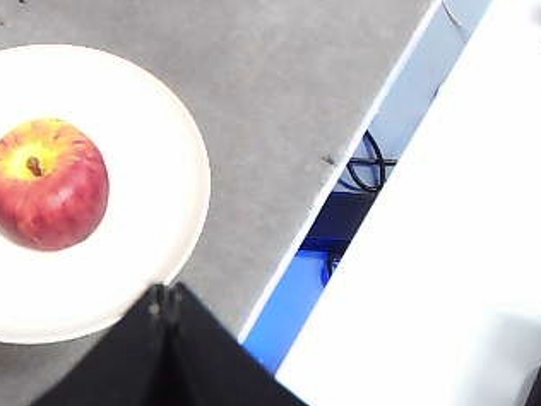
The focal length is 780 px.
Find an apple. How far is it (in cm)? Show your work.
Location: (45, 175)
Opposite edges: (1, 139), (93, 231)
Span in pixels = √((93 - 1)² + (231 - 139)²) = 130 px
Physical span ≈ 7.6 cm
Distance from the camera = focal length × physical span / span in pixels = 780 × 7.6 / 130 = 45.6 cm
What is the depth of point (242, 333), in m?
0.448
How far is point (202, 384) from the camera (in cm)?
9.4
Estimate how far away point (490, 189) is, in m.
0.496
